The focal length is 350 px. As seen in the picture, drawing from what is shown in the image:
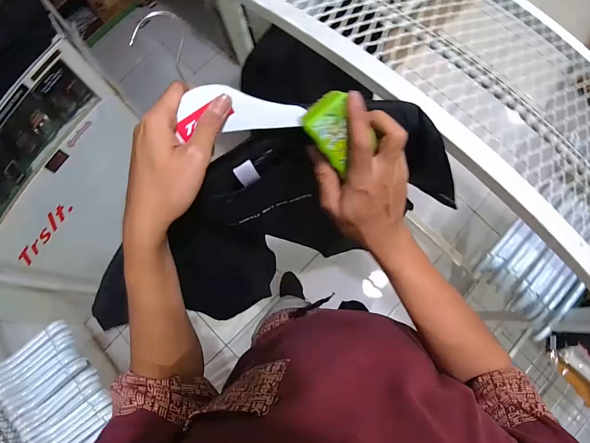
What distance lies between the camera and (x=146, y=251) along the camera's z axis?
0.28 m

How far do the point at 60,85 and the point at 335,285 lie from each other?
1327 mm

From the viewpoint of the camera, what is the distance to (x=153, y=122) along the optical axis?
0.872ft

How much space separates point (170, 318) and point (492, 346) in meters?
0.36

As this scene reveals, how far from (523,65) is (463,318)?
0.41 meters

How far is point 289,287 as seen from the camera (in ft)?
4.81

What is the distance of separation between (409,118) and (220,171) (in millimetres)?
232

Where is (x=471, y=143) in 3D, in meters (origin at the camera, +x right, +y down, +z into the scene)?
(0.233, -0.100, 0.414)

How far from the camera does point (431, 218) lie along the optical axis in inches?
60.37

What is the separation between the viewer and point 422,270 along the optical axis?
0.38m

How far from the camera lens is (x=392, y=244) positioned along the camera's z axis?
14.65 inches

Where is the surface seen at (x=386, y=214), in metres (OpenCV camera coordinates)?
(0.095, -0.006, 0.357)

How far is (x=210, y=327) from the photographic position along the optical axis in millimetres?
1440

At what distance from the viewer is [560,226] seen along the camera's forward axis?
1.235 ft

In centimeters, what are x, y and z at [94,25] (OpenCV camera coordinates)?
(-133.7, -122.0, 173.8)

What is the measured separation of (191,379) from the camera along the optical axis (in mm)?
360
